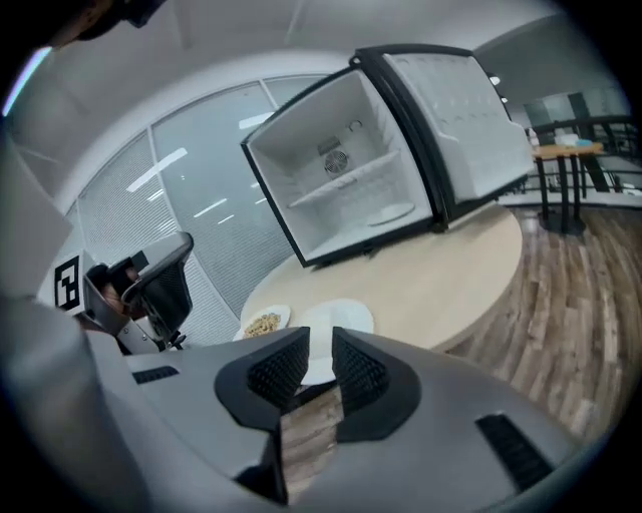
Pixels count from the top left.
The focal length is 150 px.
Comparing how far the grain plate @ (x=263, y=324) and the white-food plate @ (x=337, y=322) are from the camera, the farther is the grain plate.
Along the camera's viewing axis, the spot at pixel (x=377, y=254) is 15.4 inches out.
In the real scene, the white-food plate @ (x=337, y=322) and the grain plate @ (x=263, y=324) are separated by 6.8 inches, point to point.
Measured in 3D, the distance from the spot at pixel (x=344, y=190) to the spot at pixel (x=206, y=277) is 43.7 inches.
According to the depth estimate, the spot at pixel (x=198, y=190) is 35.5 inches from the camera.
